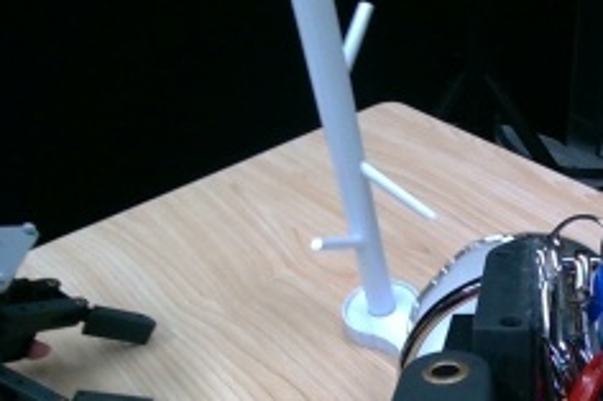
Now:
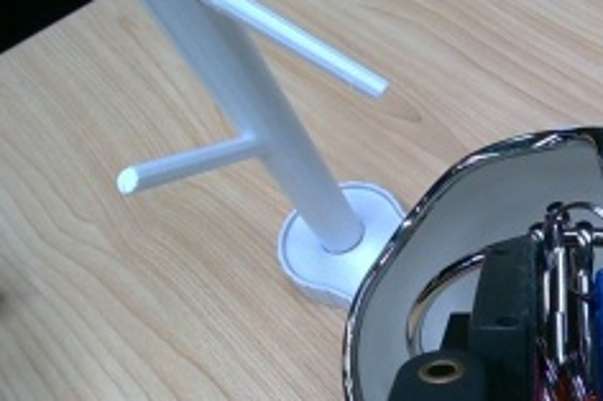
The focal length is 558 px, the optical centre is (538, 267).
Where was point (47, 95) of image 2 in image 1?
[181, 226]
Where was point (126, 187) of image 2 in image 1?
[315, 248]
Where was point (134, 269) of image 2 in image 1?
[240, 325]
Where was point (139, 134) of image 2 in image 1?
[244, 251]
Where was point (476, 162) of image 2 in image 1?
[476, 246]
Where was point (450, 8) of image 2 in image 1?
[450, 192]
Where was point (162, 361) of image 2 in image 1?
[260, 375]
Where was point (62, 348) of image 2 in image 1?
[192, 368]
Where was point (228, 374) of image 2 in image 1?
[304, 382]
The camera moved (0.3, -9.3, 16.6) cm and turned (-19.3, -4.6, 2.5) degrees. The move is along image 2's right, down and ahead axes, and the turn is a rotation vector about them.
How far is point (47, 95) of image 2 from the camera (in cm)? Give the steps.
In image 1: (181, 226)
Lens distortion: small
With the camera's turn undone = (181, 226) rotated by (19.3, 4.6, -2.5) degrees = (211, 47)
Shift in x = 211 - 47 = 164 px
Pixels from centre = 211 - 538 = -327 px
Depth = (focal length * move right - pixels from centre * move ahead) / shift = (558 * 0.3 - (-327) * 16.6) / 164 = (167.4 - (-5428.2)) / 164 = 5595.6 / 164 = 34.1 cm
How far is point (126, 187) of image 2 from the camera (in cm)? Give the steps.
In image 1: (315, 248)
Lens distortion: small
With the camera's turn undone = (315, 248) rotated by (19.3, 4.6, -2.5) degrees = (348, 63)
Shift in x = 348 - 126 = 222 px
Pixels from centre = 348 - 538 = -190 px
Depth = (focal length * move right - pixels from centre * move ahead) / shift = (558 * 0.3 - (-190) * 16.6) / 222 = (167.4 - (-3154)) / 222 = 3321.4 / 222 = 15.0 cm
